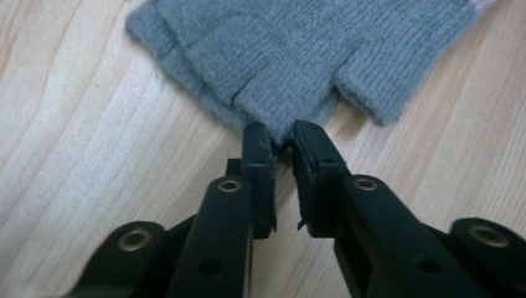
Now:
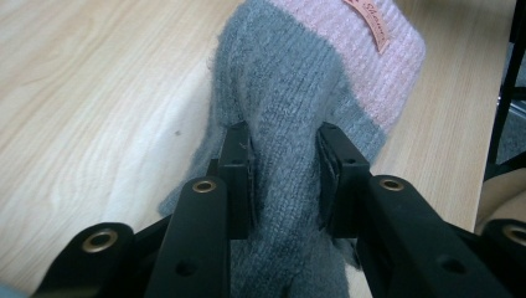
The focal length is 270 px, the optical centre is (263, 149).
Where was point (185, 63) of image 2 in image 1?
out of view
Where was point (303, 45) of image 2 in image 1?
out of view
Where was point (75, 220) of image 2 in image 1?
out of view
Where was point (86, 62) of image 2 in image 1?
out of view
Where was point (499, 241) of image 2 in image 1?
on the gripper
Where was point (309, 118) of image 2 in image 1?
moved
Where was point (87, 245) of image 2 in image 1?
on the gripper
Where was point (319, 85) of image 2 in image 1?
moved
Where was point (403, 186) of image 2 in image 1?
on the gripper
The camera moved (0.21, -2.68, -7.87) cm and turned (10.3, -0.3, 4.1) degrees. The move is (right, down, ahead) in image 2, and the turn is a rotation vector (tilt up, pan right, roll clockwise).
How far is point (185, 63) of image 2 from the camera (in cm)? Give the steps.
Match in image 1: out of view, so can't triangulate
Estimated depth ≈ 22.4 cm
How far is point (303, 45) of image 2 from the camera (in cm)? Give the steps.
Match in image 1: out of view, so can't triangulate
Estimated depth ≈ 10.0 cm
